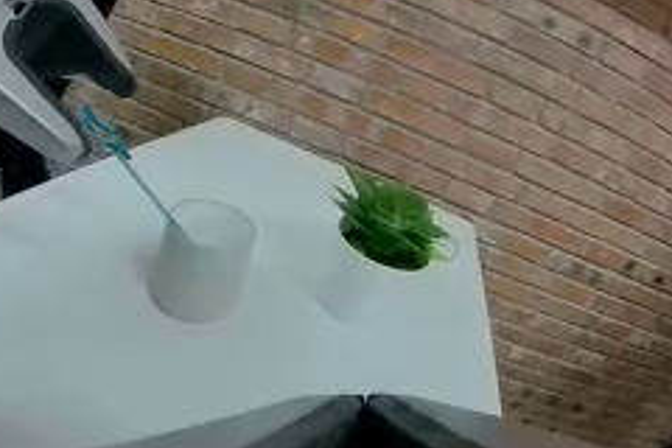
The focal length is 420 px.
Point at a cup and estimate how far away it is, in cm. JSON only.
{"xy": [197, 275], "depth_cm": 36.1}
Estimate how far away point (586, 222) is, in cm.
95.0
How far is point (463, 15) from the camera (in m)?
0.817
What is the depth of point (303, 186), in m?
0.765
